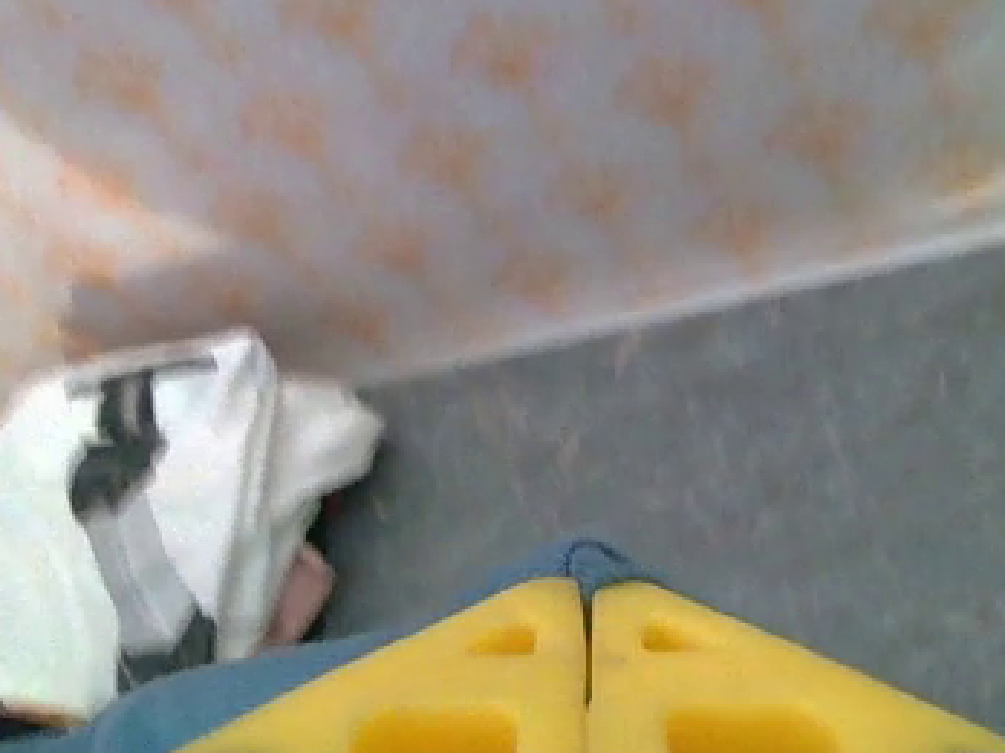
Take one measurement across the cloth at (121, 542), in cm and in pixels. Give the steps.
Physical size ≈ 24.3 cm
Opposite edges: (18, 710), (252, 332)
Size in pixels = √((252 − 18)² + (710 − 332)²) = 445 px
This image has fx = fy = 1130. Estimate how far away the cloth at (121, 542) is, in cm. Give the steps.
Depth = focal length × physical size / size in pixels = 1130 × 24.3 / 445 = 61.7 cm
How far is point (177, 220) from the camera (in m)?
0.733
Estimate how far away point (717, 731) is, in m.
0.071
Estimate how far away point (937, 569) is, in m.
0.568
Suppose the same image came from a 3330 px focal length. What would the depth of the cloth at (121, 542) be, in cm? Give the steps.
Depth = focal length × physical size / size in pixels = 3330 × 24.3 / 445 = 181.8 cm
